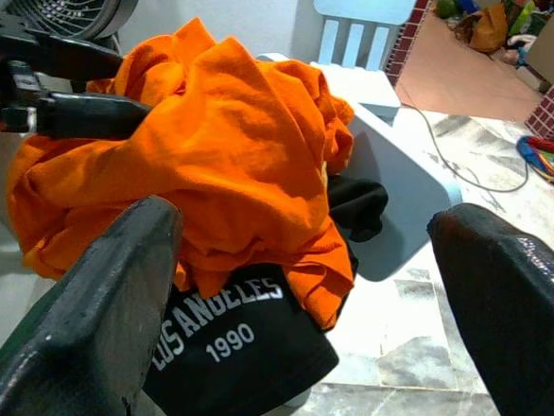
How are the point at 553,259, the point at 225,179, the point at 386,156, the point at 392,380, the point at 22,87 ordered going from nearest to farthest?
1. the point at 553,259
2. the point at 22,87
3. the point at 225,179
4. the point at 386,156
5. the point at 392,380

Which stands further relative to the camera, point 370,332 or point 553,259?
point 370,332

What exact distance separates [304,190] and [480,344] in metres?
0.244

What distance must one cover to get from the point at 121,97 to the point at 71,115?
0.037 meters

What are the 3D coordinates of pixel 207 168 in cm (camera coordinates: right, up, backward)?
(-4.9, 2.7, -26.8)

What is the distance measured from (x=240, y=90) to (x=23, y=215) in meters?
0.189

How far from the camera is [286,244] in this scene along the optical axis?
31.9 cm

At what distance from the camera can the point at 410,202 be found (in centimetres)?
44.6

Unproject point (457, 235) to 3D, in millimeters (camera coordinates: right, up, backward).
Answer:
(42, -6, -90)

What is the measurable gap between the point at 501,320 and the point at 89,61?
331 millimetres

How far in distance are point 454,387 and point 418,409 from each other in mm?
124

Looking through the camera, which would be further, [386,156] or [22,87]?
[386,156]

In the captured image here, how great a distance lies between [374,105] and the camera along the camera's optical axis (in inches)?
49.93

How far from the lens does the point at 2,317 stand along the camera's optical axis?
88.3cm

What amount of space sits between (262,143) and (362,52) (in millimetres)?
1301

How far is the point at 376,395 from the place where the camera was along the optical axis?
35.56 inches

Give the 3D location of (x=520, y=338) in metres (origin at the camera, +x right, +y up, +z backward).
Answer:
(0.044, -0.024, -0.071)

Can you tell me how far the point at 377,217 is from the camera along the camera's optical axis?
16.06 inches

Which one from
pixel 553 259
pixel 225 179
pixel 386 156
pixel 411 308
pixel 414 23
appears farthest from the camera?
pixel 414 23

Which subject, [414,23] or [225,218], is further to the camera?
[414,23]

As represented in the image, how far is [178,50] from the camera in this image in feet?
1.096

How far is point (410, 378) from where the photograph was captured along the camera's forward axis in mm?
947

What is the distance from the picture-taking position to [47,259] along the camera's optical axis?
285mm
